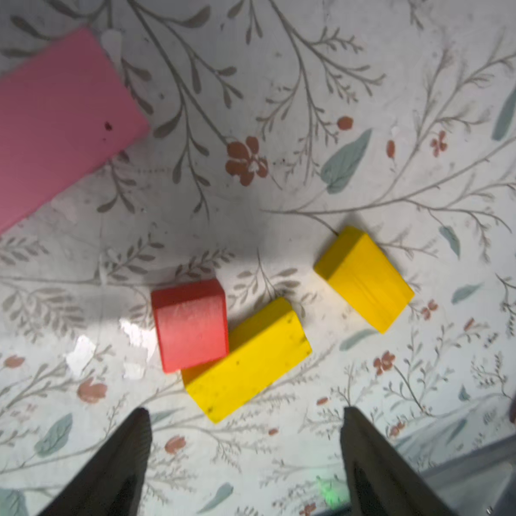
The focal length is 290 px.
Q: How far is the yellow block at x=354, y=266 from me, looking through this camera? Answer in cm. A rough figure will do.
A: 14 cm
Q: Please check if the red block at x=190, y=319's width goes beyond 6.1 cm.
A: no
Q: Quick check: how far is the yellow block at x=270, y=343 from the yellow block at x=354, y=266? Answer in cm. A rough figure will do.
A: 5 cm
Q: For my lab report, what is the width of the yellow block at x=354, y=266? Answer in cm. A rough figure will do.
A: 3 cm
